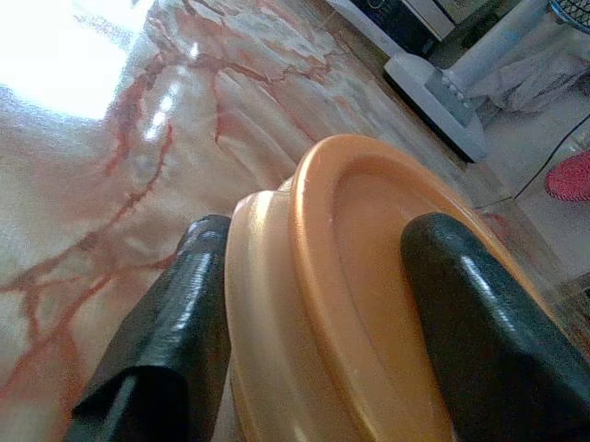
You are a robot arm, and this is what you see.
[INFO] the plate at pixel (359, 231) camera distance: 104 millimeters
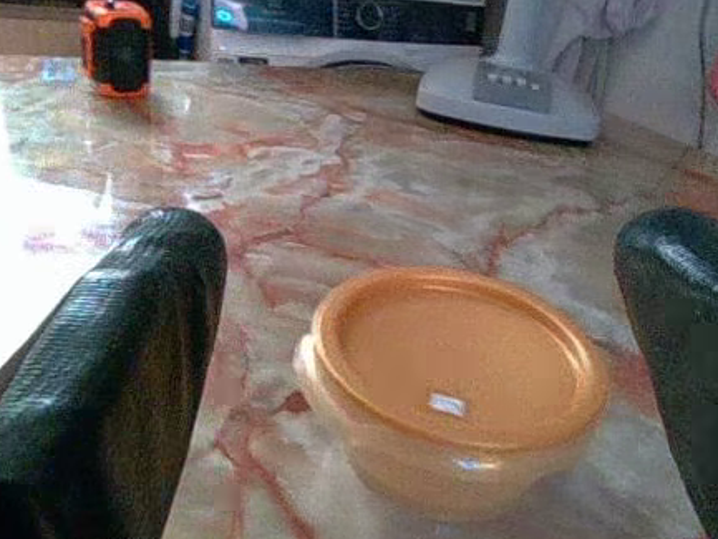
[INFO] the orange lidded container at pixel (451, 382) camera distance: 274 millimeters
